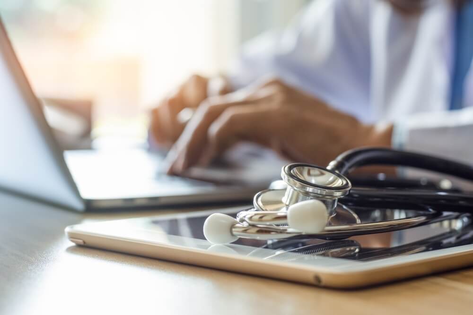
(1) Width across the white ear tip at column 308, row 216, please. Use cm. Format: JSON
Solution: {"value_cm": 1.4}
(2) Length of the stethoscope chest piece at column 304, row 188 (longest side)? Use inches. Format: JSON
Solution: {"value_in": 1.8}
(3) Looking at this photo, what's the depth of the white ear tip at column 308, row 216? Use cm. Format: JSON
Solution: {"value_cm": 29.4}
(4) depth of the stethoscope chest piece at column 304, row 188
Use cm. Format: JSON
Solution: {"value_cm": 31.3}
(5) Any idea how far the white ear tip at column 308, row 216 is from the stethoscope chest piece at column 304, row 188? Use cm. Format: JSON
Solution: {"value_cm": 2.3}
